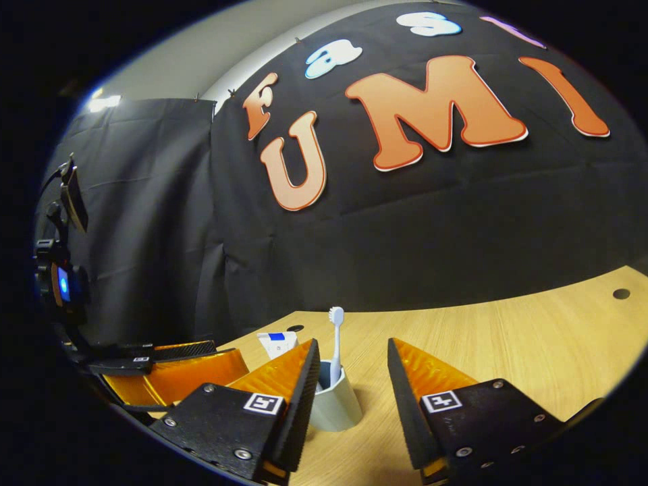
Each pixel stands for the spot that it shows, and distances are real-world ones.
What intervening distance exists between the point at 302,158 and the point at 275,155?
0.450 ft

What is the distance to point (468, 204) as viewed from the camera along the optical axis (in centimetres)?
35.2

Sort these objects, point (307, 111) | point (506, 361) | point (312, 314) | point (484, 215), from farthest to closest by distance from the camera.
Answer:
point (312, 314) → point (307, 111) → point (484, 215) → point (506, 361)

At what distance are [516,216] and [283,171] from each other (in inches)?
25.21

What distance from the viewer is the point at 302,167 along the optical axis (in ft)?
1.967

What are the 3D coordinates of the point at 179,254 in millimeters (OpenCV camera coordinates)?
(-585, 48, 739)

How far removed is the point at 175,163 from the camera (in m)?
0.732

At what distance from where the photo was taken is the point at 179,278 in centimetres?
72.5

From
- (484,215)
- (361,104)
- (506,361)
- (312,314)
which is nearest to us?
(506,361)

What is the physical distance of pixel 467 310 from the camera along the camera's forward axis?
1.257 feet

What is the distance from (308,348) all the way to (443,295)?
42.3 cm

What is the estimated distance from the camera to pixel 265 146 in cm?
68.8

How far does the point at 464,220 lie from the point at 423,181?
124 millimetres

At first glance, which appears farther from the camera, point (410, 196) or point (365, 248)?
point (365, 248)

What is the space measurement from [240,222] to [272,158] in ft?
0.985

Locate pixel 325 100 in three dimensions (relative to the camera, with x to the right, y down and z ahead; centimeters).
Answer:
(-1.3, -45.3, 48.8)

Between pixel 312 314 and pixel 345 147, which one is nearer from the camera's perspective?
pixel 345 147

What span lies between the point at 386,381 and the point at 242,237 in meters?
0.728

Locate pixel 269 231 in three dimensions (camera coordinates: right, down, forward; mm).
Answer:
(-191, -47, 749)

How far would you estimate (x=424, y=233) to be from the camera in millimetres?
430

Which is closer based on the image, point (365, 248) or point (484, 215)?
point (484, 215)

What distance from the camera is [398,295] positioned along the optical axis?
1.688 ft

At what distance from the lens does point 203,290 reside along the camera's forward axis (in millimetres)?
776
